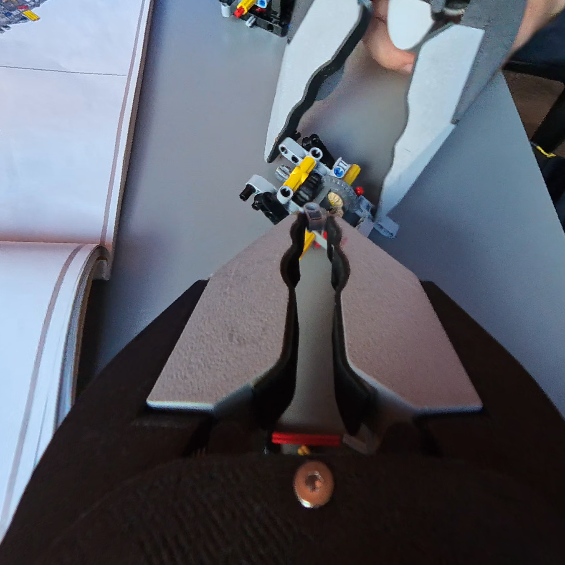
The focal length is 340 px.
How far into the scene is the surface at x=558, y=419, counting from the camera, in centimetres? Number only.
5.9
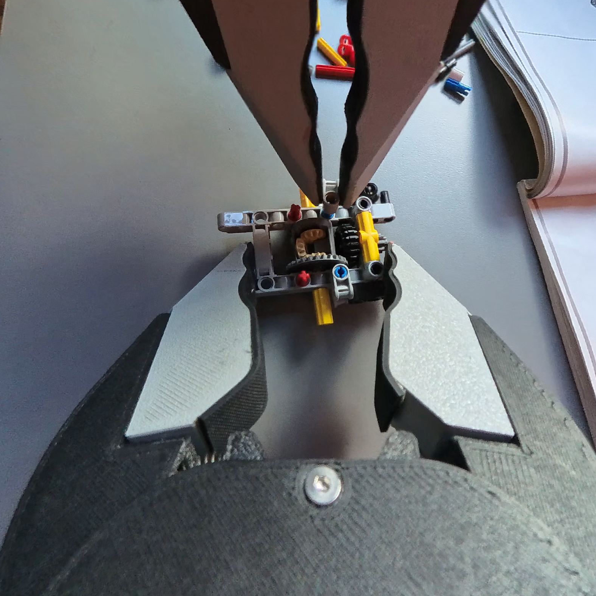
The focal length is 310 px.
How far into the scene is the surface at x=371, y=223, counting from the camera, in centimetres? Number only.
13.7
